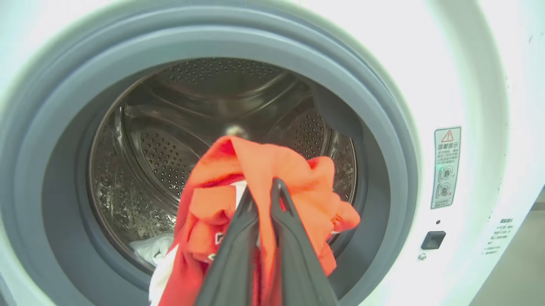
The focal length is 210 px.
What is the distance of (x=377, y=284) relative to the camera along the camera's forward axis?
223 millimetres

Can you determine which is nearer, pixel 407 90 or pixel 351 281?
pixel 407 90

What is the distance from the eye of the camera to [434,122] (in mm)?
152

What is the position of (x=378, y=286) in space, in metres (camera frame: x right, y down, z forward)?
(0.117, 0.136, 0.225)

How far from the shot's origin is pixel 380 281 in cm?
21.2

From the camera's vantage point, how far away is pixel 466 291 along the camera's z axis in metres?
0.23

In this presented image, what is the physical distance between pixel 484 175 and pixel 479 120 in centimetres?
5.4

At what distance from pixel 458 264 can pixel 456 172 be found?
111 mm

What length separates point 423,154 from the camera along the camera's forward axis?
164 millimetres

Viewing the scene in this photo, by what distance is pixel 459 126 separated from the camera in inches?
6.13

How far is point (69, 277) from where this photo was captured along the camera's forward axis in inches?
6.45

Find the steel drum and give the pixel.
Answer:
(170,128)

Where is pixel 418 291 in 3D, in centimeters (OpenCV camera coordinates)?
(16.5, 14.5, 22.7)

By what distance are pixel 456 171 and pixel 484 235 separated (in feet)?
0.28

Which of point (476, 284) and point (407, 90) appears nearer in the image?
point (407, 90)

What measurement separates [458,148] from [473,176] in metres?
0.04

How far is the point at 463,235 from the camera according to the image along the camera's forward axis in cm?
19.9
